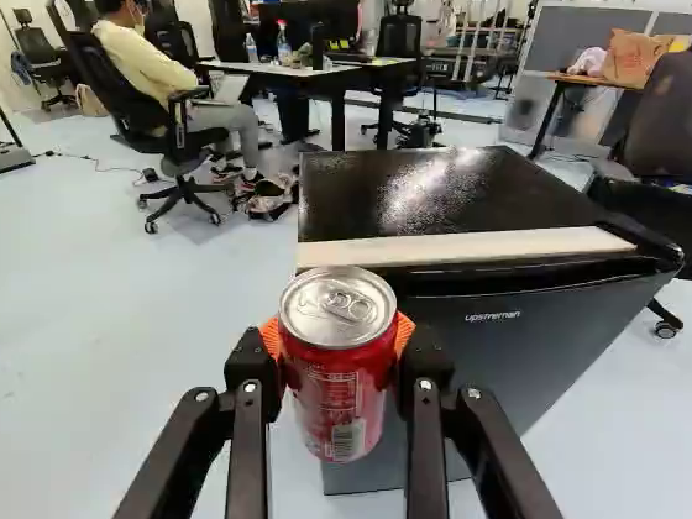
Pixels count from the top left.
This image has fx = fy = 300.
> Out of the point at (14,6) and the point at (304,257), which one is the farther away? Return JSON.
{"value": "point at (14,6)"}
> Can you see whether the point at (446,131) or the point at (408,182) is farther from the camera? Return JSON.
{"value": "point at (446,131)"}
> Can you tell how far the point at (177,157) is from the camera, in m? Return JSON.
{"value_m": 1.74}
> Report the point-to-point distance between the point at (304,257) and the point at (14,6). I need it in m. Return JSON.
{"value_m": 6.63}
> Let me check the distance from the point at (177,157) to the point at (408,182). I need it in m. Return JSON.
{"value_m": 1.72}
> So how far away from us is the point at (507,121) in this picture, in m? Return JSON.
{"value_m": 3.23}
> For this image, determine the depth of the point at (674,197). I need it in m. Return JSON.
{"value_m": 1.23}
